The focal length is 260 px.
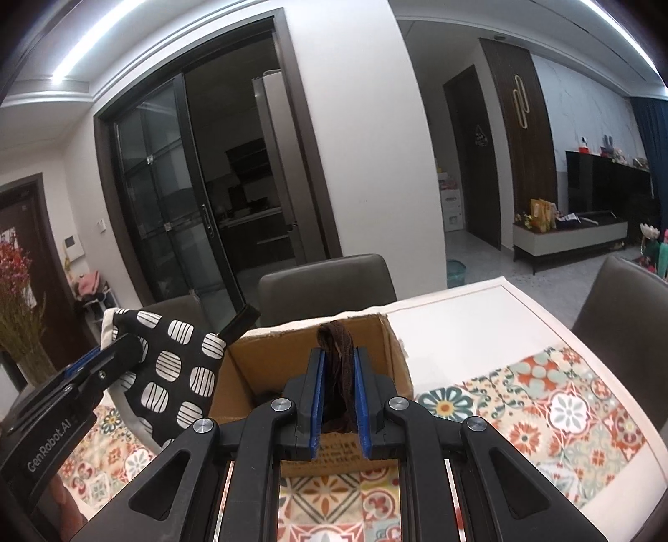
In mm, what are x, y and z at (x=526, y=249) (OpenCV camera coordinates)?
(1735, -354, 1897)

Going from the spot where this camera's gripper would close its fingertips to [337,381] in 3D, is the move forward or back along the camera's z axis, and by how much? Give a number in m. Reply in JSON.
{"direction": "back", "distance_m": 0.025}

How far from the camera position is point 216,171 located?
10.119 feet

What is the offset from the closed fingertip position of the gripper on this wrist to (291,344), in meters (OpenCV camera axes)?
(-0.065, 0.042, 0.217)

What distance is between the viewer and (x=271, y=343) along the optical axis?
34.6 cm

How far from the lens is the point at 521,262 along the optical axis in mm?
2106

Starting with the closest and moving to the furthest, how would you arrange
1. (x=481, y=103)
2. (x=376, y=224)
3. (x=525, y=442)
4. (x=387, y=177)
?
1. (x=525, y=442)
2. (x=387, y=177)
3. (x=376, y=224)
4. (x=481, y=103)

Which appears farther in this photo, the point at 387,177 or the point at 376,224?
the point at 376,224

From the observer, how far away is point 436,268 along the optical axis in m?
1.446

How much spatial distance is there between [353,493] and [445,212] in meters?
3.562

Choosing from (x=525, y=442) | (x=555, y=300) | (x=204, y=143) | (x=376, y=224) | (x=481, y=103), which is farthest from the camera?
(x=204, y=143)

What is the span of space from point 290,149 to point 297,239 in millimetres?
590

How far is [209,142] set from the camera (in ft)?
9.447

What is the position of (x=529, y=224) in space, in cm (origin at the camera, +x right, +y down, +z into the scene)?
(174.0, -57.4, 182.3)

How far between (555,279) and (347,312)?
7.211 ft

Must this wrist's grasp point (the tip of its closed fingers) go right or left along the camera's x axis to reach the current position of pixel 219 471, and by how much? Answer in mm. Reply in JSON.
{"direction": "left", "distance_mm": 35}

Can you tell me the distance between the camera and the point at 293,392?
3.29 inches

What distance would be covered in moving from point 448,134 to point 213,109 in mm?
3126

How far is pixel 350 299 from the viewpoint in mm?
673

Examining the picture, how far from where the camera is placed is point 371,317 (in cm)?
33.3

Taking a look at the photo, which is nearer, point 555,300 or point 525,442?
point 525,442

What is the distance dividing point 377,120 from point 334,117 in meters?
0.219

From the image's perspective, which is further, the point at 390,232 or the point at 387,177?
the point at 390,232

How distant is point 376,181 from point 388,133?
27.4 cm

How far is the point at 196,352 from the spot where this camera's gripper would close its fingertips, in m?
0.089

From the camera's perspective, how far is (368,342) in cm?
34.9

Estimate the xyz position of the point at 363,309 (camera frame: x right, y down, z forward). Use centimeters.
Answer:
(6.6, 5.9, 66.9)
